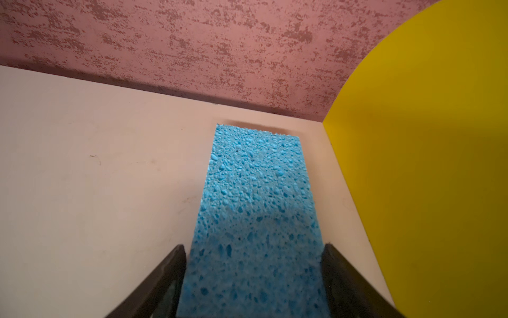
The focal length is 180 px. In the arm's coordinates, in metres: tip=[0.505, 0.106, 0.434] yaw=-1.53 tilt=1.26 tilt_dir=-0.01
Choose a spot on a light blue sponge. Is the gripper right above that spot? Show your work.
Light blue sponge: at (253, 274)
Where the gripper would land: (248, 256)
Gap right in the image ~ 0.002 m
Gap up in the image ~ -0.008 m
Image right, in the arm's axes = (cos(yaw), sin(yaw)) = (cos(-1.53), sin(-1.53)) = (0.041, -0.999)
Image up, in the arm's axes = (-sin(yaw), cos(yaw)) = (0.999, 0.041)
Move = gap right * image right + gap up * image up = 0.002 * (0.041, -0.999) + (-0.008) * (0.999, 0.041) = (-0.008, -0.002) m
Target = tip + move = (0.505, 0.106) + (-0.008, -0.002) = (0.497, 0.104) m
Distance to move = sqrt((-0.008)**2 + (-0.002)**2) = 0.008 m
Lined up (within 0.02 m)? 0.008 < 0.02, so yes
